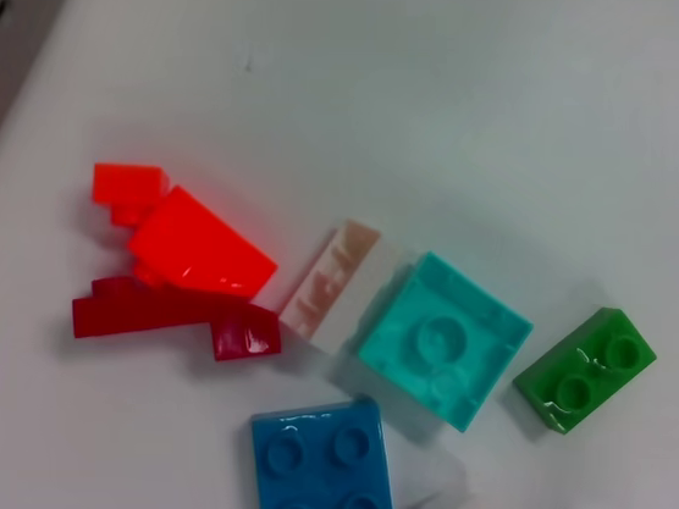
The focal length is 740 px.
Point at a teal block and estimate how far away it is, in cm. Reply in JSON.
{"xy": [446, 339], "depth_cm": 18.4}
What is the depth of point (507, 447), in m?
0.192
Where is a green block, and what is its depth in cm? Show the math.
Location: (585, 369)
Edges: (534, 411), (635, 327)
Size in the image = sqrt((635 - 534)^2 + (411 - 327)^2) = 131 px
True size ≈ 3.3 cm
Depth = focal length * true size / size in the image = 740 * 3.3 / 131 = 18.6 cm
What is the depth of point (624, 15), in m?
0.205
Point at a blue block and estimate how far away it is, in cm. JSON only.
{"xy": [320, 455], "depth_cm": 17.8}
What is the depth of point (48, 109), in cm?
19.0
